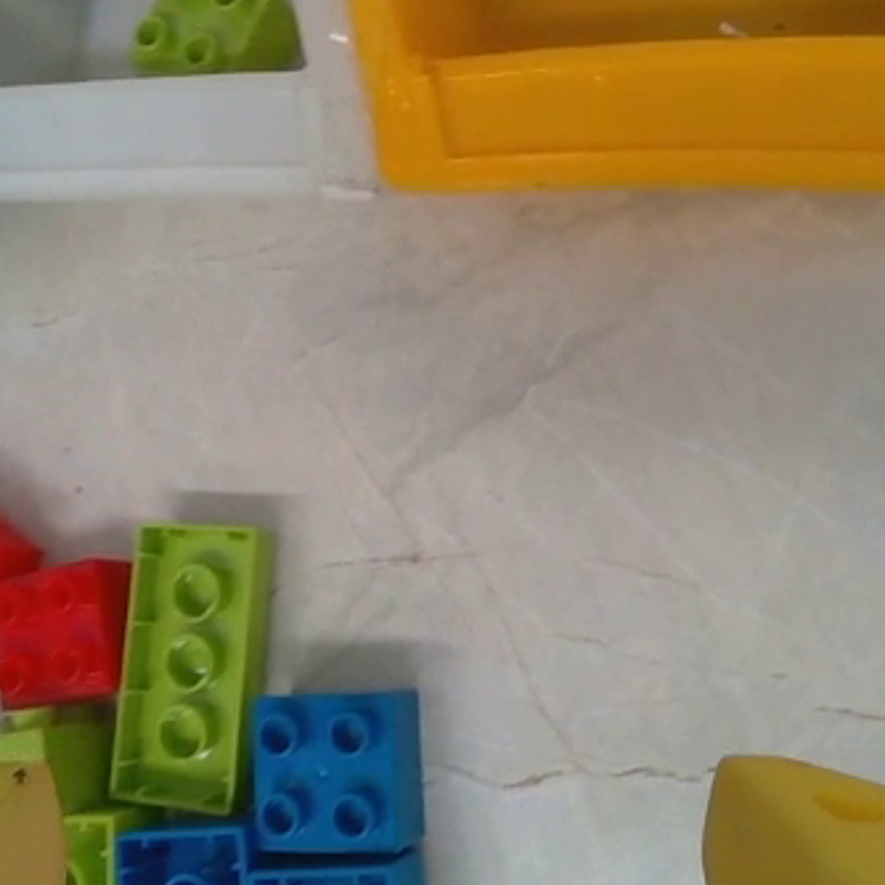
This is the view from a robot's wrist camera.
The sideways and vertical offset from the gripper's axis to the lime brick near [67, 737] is 7 centimeters left and 10 centimeters down.
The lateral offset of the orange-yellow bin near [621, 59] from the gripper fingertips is 5 centimeters right.
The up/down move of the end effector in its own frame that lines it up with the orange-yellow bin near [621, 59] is 5 centimeters up.
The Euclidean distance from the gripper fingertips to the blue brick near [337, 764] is 13 centimeters.
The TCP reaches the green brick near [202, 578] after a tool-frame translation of 4 centimeters left, 7 centimeters down and 13 centimeters forward.
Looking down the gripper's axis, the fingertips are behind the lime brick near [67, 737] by 11 centimeters.
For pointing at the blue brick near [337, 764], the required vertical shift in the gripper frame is down.
